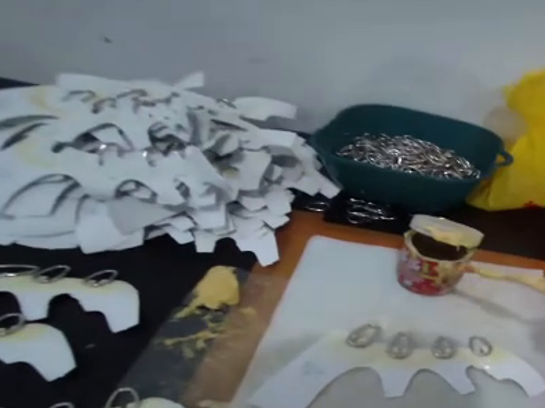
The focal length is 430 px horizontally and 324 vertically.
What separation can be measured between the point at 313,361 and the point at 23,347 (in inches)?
7.93

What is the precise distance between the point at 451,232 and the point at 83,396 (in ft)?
1.00

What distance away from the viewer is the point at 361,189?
1.731ft

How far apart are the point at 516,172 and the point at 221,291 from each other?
1.253 ft

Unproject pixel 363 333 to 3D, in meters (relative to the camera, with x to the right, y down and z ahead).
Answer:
(0.071, 0.146, 0.354)

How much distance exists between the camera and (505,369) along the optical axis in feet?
0.99

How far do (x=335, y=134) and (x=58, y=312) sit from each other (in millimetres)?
363

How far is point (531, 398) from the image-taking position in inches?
10.86

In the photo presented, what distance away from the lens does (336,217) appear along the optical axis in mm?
513

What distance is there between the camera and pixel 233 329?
0.37 m

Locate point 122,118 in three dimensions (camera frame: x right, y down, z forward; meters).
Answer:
(-0.116, -0.091, 0.471)

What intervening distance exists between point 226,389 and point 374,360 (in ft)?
0.37

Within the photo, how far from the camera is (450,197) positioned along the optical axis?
488 mm

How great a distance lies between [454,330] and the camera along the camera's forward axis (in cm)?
34.7

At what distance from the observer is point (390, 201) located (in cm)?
50.8

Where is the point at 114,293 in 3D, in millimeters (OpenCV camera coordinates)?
(-124, 100, 415)

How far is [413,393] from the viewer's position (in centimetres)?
29.6
